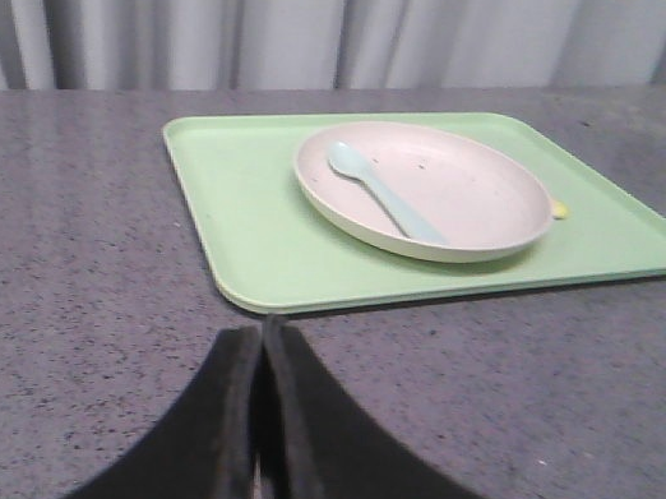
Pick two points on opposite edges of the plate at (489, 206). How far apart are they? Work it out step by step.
True size ≈ 19.2 cm
Edge pixels: (295, 158), (547, 227)
Size in the image = √((547 − 295)² + (227 − 158)²) = 261 px
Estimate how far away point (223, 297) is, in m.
0.390
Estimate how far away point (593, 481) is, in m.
0.302
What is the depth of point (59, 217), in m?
0.444
